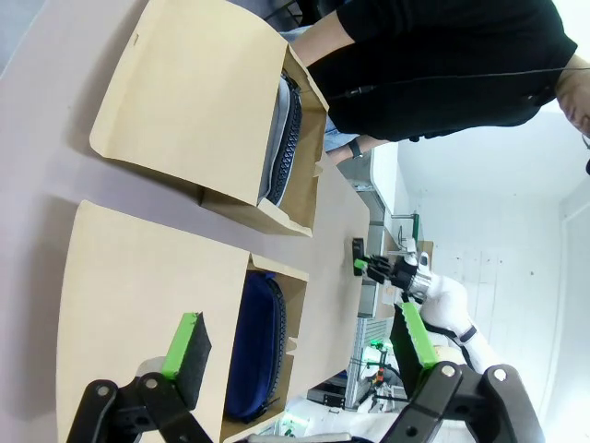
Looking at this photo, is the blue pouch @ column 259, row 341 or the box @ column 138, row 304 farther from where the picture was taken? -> The blue pouch
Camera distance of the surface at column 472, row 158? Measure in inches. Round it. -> 116 in
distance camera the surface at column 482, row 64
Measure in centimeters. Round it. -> 52 cm
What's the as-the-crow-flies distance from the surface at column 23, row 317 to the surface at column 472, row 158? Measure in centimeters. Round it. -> 347 cm
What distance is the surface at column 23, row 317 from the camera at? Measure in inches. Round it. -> 8 in
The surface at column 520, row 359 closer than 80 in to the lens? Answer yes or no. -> No
